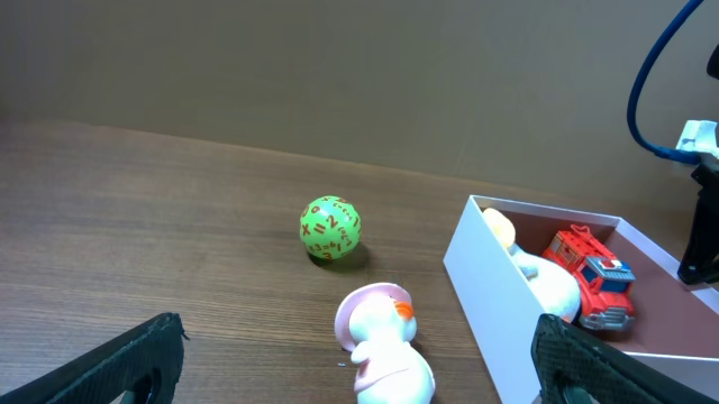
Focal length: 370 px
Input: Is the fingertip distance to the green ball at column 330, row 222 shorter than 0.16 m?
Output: no
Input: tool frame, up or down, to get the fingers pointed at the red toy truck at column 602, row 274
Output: down
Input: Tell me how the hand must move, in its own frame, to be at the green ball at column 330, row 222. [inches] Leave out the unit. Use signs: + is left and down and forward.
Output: [1.1, 3.9, 9.3]
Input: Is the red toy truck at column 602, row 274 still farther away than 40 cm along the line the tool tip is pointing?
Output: no
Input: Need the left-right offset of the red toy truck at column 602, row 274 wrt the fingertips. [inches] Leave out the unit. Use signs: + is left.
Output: -9.1
